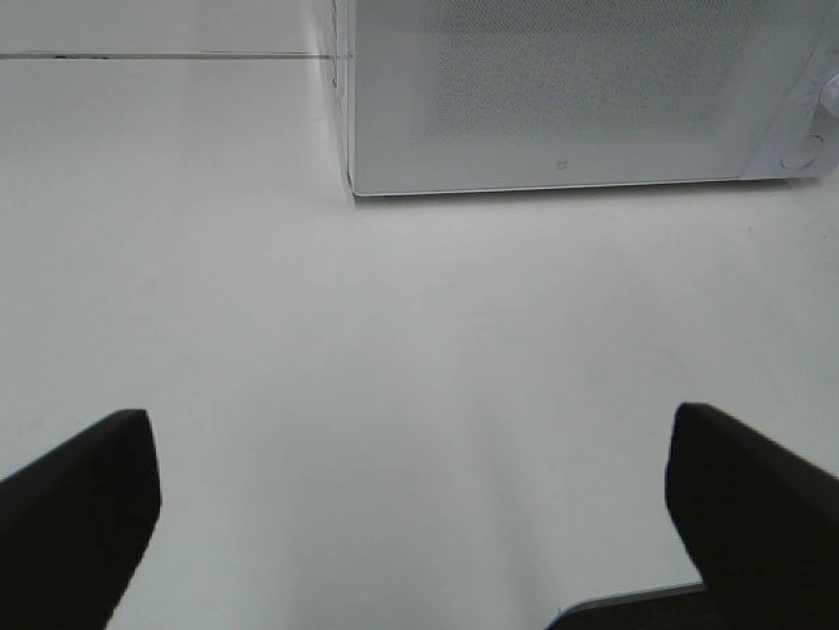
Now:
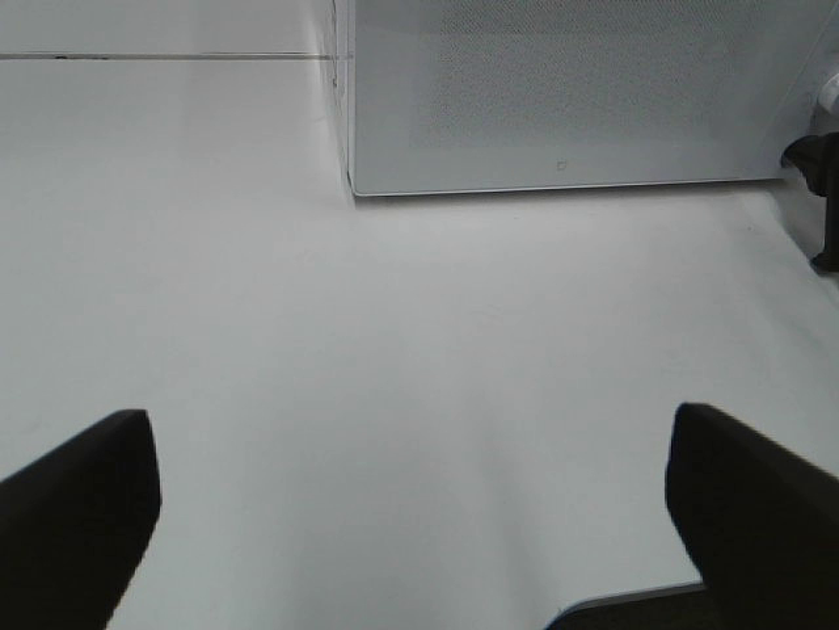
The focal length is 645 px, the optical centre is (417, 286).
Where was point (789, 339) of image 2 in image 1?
[790, 339]
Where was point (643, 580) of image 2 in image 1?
[643, 581]
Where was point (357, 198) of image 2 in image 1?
[357, 198]
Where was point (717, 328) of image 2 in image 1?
[718, 328]
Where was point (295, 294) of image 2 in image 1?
[295, 294]
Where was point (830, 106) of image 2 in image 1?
[831, 107]
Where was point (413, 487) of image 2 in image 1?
[413, 488]
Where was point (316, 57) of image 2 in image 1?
[316, 56]
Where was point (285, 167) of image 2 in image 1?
[285, 167]
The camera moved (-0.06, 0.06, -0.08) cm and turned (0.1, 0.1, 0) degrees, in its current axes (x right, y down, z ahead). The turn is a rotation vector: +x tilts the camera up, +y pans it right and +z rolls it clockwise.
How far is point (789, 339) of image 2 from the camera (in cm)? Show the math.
In image 1: (790, 339)
Lens distortion: small
Corrected for the turn = (790, 339) rotated by (-0.1, -0.1, 0) degrees = (789, 340)
Disparity in y = 340 − 339 = 1 px, too small to triangulate
Depth by eye ≈ 45.2 cm
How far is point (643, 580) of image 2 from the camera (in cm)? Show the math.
In image 1: (643, 581)
Lens distortion: small
Corrected for the turn = (643, 581) rotated by (-0.1, -0.1, 0) degrees = (642, 582)
Disparity in y = 582 − 580 = 2 px, too small to triangulate
Depth by eye ≈ 34.2 cm
